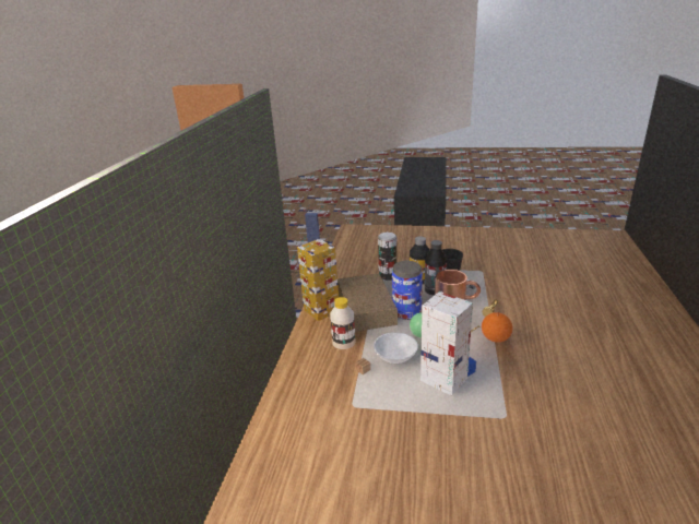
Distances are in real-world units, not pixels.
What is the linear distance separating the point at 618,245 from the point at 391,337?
2.897 ft

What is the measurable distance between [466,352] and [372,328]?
285mm

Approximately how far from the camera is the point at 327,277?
4.069 feet

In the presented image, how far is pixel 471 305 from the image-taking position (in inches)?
37.86

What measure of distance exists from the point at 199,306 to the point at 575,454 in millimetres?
870

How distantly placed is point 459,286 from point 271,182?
2.565 feet

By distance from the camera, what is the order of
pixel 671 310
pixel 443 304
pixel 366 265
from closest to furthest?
pixel 443 304, pixel 671 310, pixel 366 265

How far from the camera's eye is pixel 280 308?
6.077ft

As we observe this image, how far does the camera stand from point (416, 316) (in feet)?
3.85

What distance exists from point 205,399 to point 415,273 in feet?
2.04

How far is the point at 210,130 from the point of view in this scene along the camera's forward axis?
124.1 centimetres

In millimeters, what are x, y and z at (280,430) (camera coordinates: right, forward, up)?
(-133, 955, -325)

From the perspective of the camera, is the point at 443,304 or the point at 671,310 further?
the point at 671,310

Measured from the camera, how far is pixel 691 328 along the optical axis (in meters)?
1.17

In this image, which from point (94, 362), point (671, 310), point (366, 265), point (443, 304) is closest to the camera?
point (94, 362)

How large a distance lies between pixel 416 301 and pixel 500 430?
0.39m

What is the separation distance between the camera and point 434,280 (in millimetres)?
1335

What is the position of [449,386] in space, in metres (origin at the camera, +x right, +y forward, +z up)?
(0.203, 1.007, -0.254)

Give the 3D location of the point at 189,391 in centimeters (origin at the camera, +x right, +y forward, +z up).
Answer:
(-38.1, 118.3, -30.9)

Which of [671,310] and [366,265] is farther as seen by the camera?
[366,265]

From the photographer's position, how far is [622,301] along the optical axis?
1285 mm

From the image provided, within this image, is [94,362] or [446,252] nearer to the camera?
[94,362]

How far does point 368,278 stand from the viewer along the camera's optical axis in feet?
4.44
